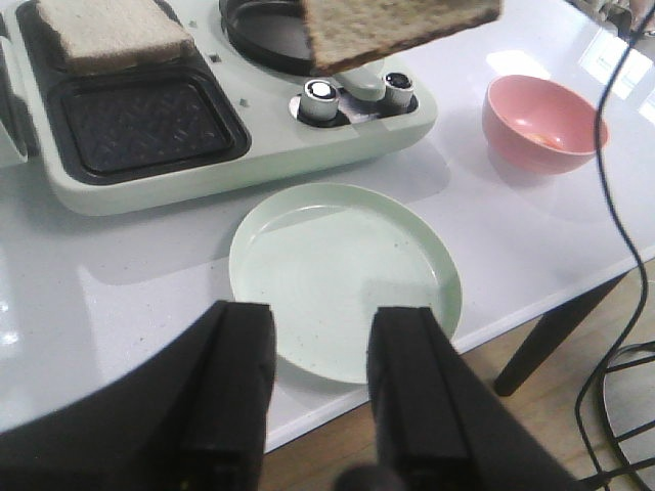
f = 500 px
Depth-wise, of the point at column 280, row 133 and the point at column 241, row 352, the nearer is the point at column 241, row 352.
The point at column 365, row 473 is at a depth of 59 mm.
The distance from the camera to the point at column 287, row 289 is 389 mm.
